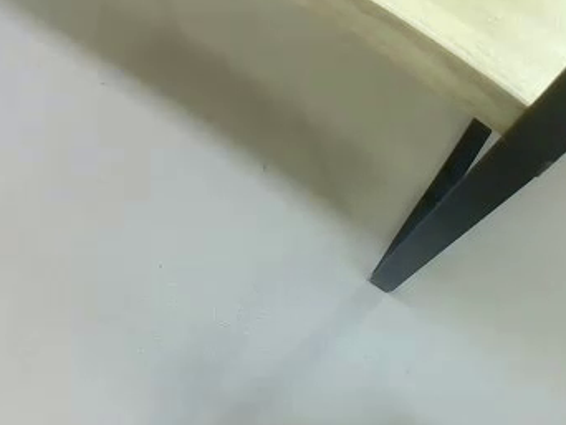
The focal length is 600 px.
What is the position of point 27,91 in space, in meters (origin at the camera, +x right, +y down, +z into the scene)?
(-0.133, -0.066, 0.293)

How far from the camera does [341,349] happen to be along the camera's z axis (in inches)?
9.67

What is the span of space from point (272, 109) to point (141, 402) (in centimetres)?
14.4

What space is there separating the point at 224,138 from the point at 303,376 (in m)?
0.114

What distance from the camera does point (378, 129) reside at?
0.893 ft

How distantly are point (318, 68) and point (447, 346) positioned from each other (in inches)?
5.59

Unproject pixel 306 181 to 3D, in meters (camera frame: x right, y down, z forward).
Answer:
(0.010, -0.014, 0.268)

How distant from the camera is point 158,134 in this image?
28.0cm

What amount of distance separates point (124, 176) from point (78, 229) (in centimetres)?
3.2

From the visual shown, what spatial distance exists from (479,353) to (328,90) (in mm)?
138

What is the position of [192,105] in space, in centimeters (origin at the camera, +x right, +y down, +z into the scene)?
(-4.3, -5.2, 28.4)

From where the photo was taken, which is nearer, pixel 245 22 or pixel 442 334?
pixel 442 334

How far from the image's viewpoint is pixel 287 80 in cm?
28.4

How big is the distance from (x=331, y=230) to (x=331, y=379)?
0.064m

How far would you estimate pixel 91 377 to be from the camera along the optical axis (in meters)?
0.247

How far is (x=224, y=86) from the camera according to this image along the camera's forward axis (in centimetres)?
28.6

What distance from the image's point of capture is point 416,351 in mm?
244

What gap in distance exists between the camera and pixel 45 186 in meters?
0.276

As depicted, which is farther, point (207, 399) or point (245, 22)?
point (245, 22)

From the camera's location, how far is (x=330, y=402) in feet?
0.787
